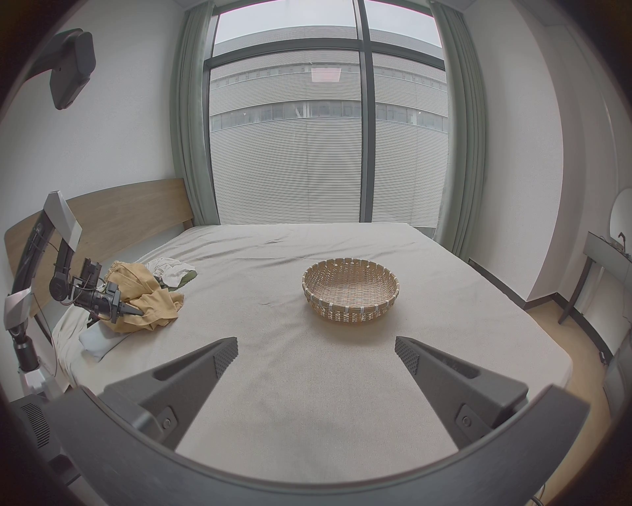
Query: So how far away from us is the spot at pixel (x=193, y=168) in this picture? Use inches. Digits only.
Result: 46.4
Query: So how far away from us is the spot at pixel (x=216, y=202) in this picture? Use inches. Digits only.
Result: 57.7
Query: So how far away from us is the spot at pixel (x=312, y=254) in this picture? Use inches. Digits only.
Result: 32.0
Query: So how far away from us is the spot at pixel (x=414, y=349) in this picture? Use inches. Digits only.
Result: 3.0
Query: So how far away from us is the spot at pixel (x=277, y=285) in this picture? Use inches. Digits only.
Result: 23.3
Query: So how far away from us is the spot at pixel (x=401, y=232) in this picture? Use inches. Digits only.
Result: 45.1
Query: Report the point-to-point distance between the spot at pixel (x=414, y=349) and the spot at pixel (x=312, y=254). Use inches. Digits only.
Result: 29.2
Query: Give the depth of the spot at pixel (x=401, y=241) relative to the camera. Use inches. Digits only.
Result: 38.0
